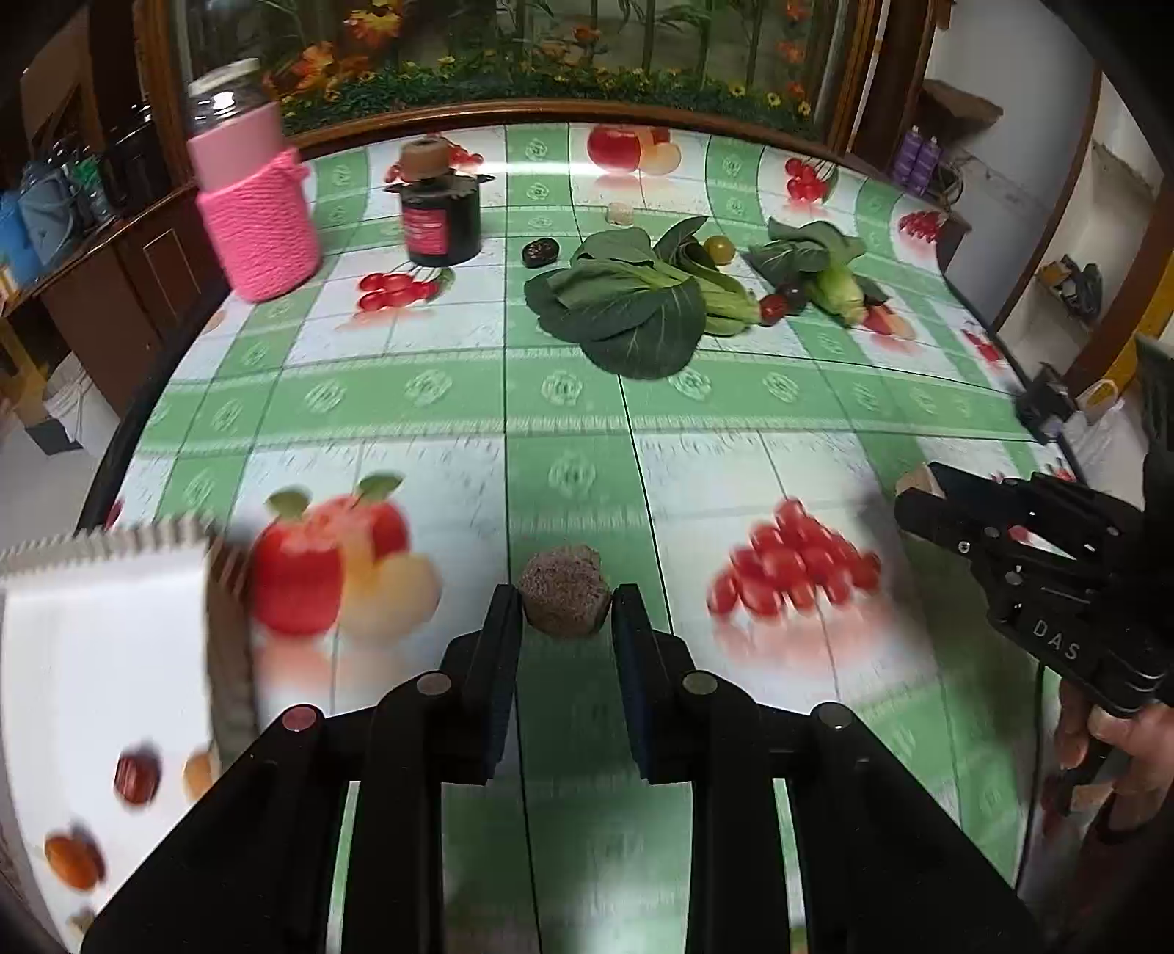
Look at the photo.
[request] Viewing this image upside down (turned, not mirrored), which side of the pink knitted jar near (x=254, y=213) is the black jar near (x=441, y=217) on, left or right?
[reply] Left
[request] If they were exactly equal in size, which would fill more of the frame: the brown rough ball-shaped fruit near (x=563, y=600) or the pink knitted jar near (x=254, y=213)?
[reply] The brown rough ball-shaped fruit
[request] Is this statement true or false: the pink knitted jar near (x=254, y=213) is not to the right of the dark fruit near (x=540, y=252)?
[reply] True
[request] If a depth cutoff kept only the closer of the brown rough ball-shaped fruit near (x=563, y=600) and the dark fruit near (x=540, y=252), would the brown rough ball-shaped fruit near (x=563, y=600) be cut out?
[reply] No
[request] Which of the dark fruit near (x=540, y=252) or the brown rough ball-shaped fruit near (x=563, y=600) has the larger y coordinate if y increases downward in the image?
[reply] The brown rough ball-shaped fruit
